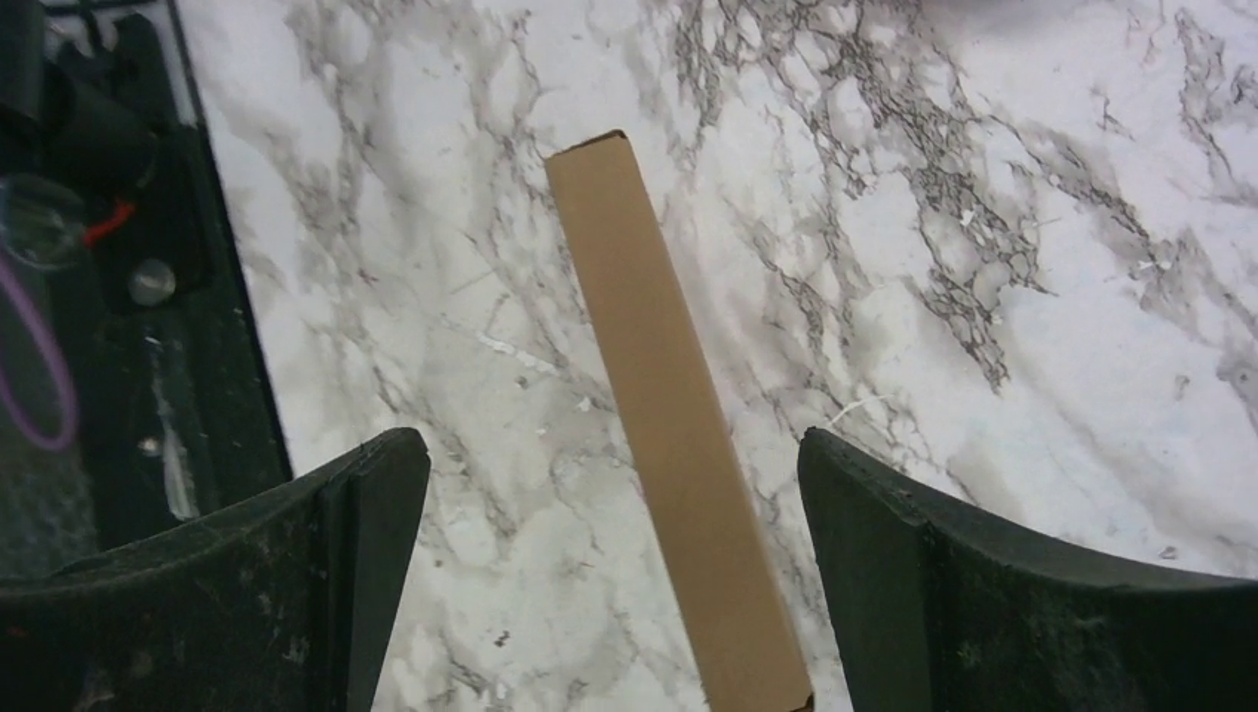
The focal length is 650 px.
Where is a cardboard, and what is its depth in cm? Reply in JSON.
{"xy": [752, 671], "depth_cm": 19.5}
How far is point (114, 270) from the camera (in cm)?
40.2
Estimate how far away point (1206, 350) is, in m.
0.31
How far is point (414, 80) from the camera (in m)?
0.39
